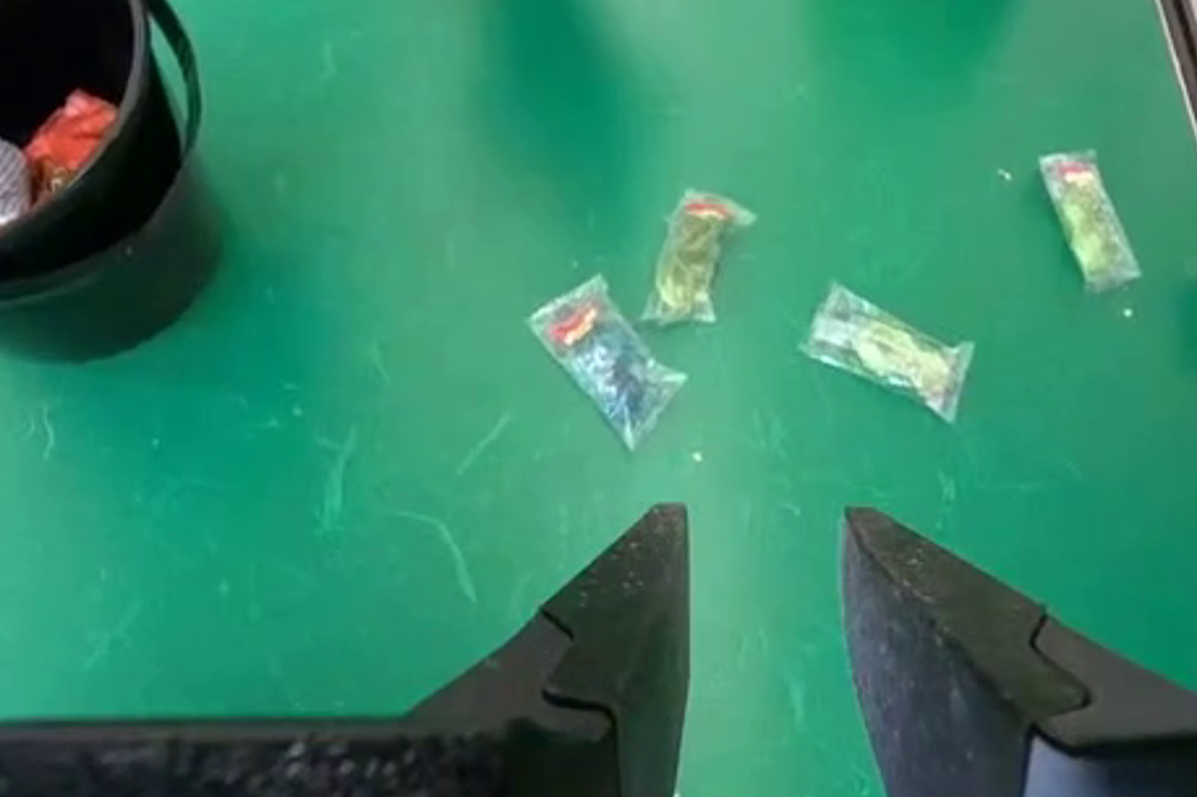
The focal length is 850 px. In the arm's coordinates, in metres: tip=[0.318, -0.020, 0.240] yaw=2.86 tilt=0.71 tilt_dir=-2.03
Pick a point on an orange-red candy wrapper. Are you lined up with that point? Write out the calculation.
Orange-red candy wrapper: pixel (66, 142)
Spot straight below the gripper: (626, 650)
Gap right in the image ≈ -0.229 m
Gap up in the image ≈ 0.186 m
Image right, in the arm's axes = (cos(yaw), sin(yaw)) = (cos(2.86), sin(2.86)) = (-0.961, 0.278)
Image up, in the arm's axes = (-sin(yaw), cos(yaw)) = (-0.278, -0.961)
Move = gap right × image right + gap up × image up = -0.229 × (-0.961, 0.278) + 0.186 × (-0.278, -0.961) = (0.168, -0.242) m
Target = tip + move = (0.318, -0.020) + (0.168, -0.242) = (0.486, -0.262) m
Length of the move = √(0.168² + (-0.242)²) = 0.295 m
Lined up (within 0.02 m)? 0.295 ≥ 0.02, so no
